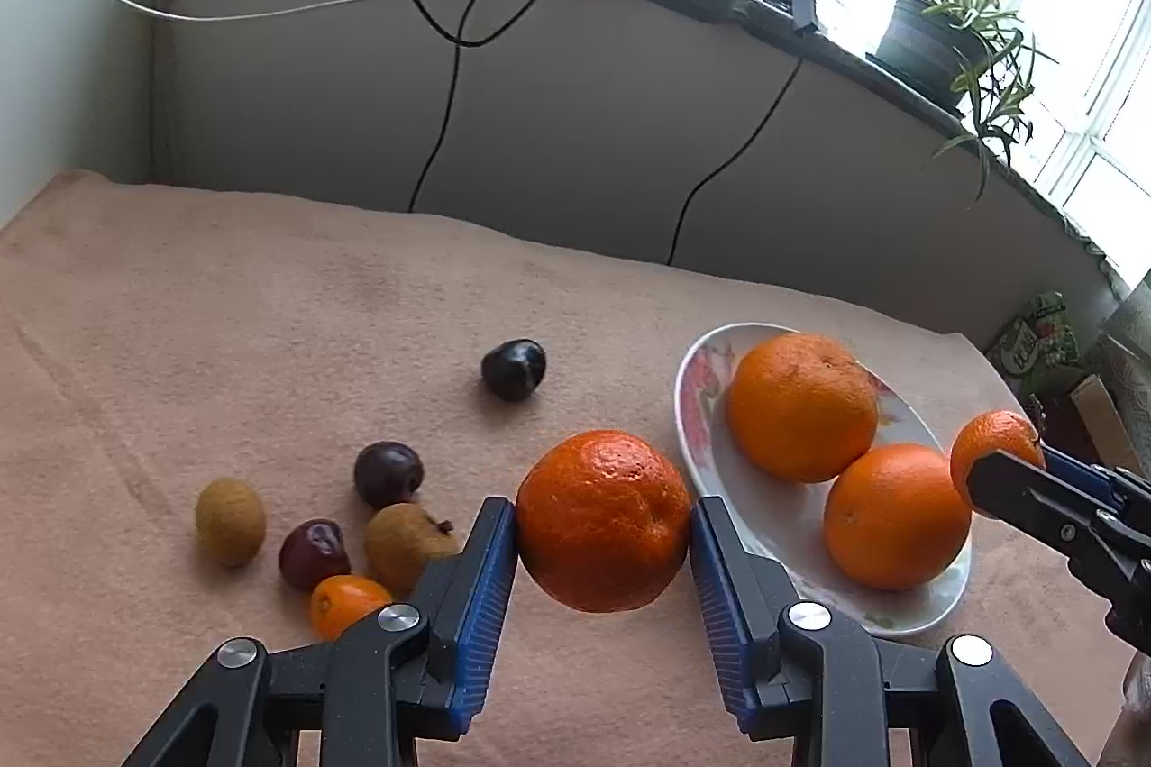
[request] If a person looks straight into the lens, is the tangerine at 604,519 on their right side relative to the kumquat?
[reply] no
[request] Would 'it's to the right of the kumquat' be a correct hint for locating the tangerine at 604,519 in this photo?
[reply] yes
